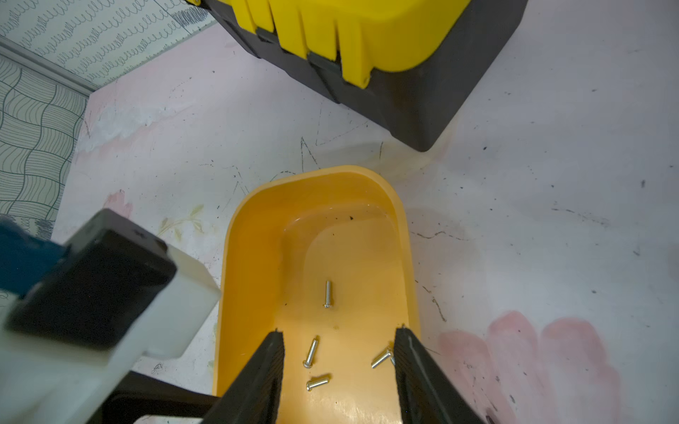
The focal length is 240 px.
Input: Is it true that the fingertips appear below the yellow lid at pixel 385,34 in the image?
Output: Yes.
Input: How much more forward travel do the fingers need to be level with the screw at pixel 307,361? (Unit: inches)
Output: Looks like 3.0 in.
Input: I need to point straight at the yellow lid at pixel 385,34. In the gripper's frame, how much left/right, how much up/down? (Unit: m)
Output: Move the gripper 0.019 m right and 0.103 m up.
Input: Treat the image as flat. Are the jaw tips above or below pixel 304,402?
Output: The jaw tips appear above pixel 304,402 in the image.
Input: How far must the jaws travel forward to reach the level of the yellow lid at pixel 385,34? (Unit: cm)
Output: About 4.9 cm, forward only.
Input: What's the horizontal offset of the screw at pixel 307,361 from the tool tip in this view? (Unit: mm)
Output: My estimate is 27 mm left.
